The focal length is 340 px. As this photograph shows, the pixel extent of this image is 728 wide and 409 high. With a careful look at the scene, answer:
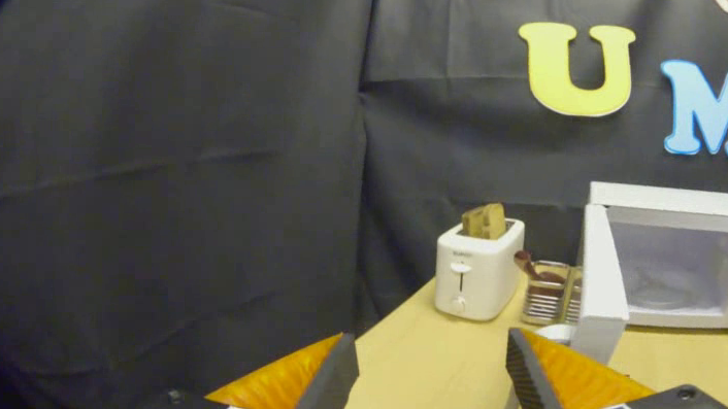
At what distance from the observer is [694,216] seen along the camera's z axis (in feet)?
0.980

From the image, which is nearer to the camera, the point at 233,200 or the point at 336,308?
the point at 233,200

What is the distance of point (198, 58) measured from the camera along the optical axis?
0.576 metres

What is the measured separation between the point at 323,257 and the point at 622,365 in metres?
0.767

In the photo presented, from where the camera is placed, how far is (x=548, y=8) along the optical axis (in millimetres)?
718

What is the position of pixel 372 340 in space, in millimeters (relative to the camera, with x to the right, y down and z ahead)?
(5, 261, 515)

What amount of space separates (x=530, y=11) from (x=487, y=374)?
1073 millimetres

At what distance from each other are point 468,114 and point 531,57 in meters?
0.277

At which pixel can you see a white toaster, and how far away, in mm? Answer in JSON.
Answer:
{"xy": [477, 282], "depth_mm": 527}

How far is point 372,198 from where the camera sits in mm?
1050

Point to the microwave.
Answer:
(699, 261)

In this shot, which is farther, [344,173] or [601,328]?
[344,173]

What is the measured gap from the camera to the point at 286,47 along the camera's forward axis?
0.742m

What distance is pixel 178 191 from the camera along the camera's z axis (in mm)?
594

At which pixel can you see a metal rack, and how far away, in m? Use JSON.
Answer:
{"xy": [551, 294], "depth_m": 0.500}

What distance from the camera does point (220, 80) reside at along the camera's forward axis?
24.76 inches

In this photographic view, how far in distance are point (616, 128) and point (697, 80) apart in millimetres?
350

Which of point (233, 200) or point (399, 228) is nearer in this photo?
point (233, 200)

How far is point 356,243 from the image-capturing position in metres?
1.006

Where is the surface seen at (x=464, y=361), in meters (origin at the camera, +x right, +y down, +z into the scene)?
(0.143, 0.281, 0.442)
